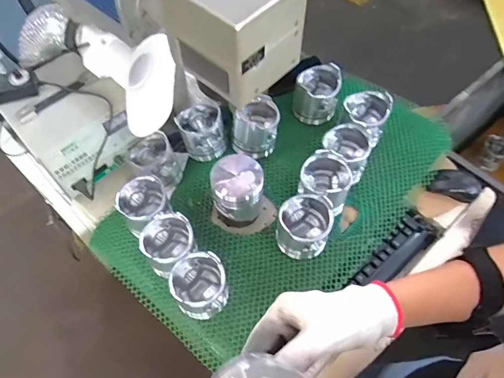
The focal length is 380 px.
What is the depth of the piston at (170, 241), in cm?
67.6
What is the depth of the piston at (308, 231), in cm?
68.0
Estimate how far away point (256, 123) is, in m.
0.750
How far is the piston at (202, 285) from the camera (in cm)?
64.0
